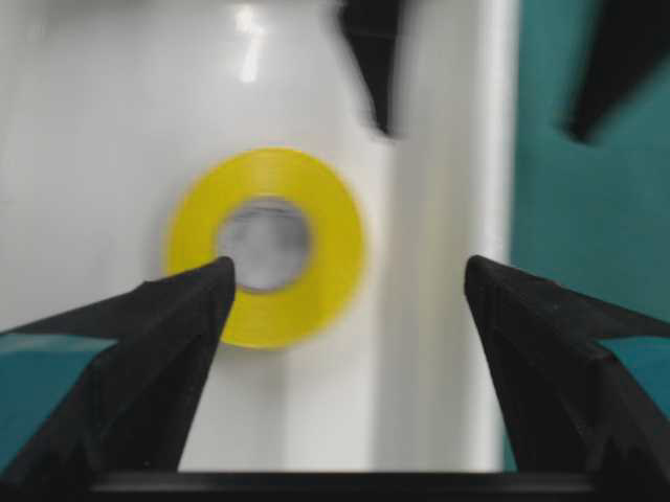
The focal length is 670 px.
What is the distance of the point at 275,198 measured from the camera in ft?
0.798

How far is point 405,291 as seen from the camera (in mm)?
248

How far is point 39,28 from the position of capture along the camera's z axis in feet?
0.955

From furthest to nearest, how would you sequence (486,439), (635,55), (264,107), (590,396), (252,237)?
(264,107) → (252,237) → (486,439) → (635,55) → (590,396)

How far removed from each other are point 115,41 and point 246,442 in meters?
0.179

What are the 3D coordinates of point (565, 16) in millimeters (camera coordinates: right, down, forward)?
(97, -93, 267)

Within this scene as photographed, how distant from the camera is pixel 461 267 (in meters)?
0.214

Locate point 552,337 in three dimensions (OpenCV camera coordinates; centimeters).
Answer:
(3.6, 1.5, 10.6)

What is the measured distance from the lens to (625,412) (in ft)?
0.284

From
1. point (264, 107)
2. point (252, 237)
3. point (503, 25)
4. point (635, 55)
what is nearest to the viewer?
point (635, 55)

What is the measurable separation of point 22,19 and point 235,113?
0.105 m

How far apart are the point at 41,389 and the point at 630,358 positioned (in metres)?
0.083

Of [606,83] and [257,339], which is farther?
[257,339]

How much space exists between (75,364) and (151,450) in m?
0.037

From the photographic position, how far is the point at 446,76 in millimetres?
249

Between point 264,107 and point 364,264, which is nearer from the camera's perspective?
point 364,264

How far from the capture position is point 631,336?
103 mm

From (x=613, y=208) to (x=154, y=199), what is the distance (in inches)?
7.04

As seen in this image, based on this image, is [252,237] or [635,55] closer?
[635,55]

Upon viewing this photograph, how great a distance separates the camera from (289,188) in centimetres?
24.3

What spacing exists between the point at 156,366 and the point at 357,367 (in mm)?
133

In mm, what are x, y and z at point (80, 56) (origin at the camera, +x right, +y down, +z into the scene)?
(-106, -83, 289)

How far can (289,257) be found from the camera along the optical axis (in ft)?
0.808
